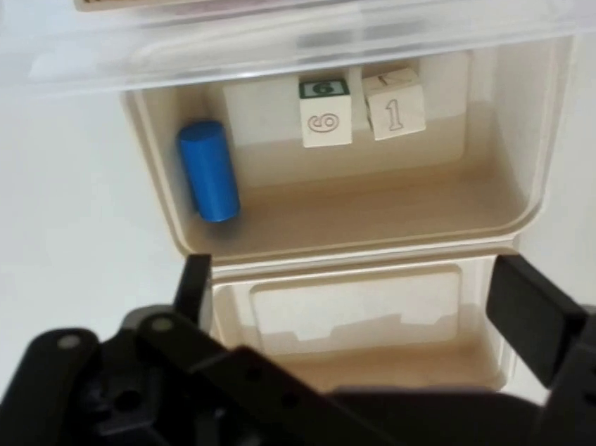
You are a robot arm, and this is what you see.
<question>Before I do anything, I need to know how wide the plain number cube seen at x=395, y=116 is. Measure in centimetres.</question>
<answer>3.5 cm</answer>
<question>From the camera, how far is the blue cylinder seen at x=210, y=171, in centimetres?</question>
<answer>33.9 cm</answer>
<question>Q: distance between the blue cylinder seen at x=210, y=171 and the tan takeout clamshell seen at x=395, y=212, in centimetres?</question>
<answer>13.3 cm</answer>
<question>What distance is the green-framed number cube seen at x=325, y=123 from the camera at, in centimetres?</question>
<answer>33.3 cm</answer>
